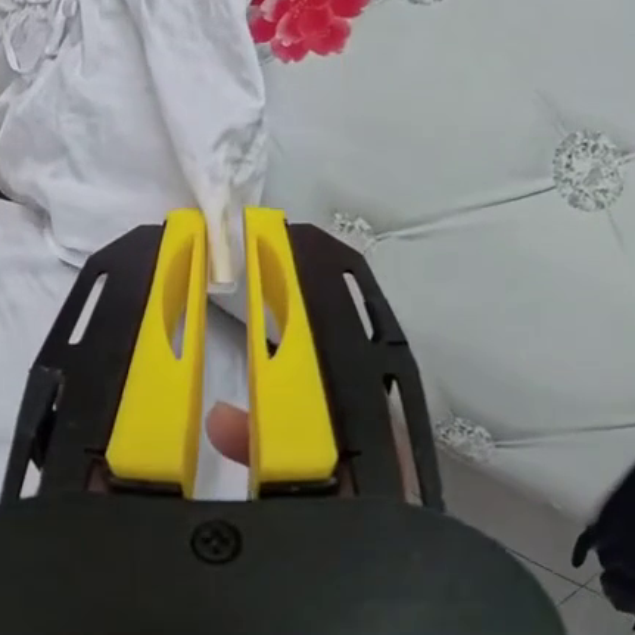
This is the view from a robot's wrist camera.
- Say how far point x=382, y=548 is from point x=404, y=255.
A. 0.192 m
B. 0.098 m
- A
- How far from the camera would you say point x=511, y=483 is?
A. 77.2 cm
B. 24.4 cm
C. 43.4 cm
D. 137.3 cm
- B
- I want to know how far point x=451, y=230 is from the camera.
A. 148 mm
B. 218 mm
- B
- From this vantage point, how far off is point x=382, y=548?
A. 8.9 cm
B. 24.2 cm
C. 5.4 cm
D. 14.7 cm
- C
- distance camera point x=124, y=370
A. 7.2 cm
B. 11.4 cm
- A
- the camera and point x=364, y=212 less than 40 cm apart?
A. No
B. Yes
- B
